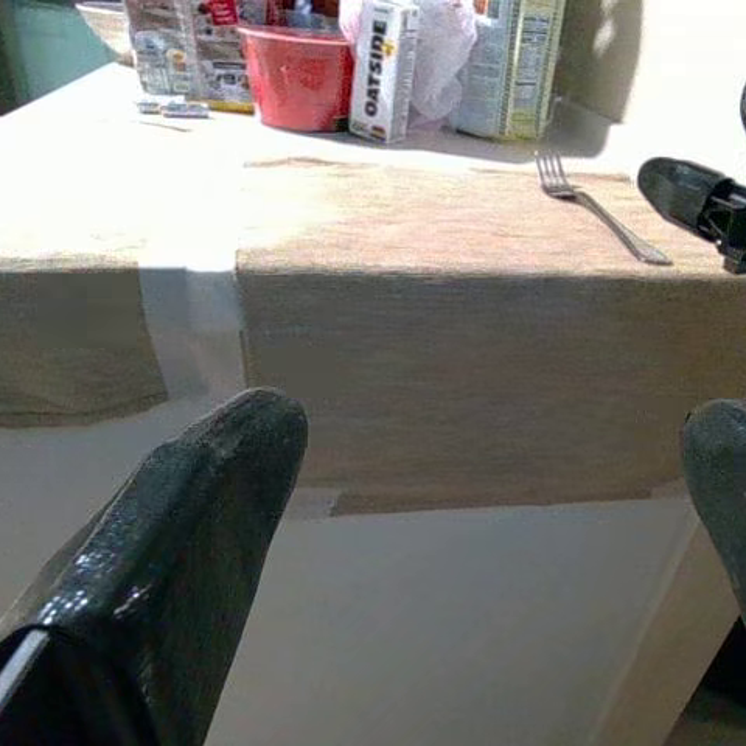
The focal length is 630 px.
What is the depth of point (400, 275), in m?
0.340
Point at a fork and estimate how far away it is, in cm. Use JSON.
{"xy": [554, 179], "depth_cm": 53.9}
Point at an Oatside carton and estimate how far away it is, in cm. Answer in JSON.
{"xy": [378, 120], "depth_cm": 60.0}
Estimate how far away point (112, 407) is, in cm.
34.8
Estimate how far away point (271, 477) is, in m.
0.088
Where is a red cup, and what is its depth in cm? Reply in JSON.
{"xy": [299, 69], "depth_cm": 57.8}
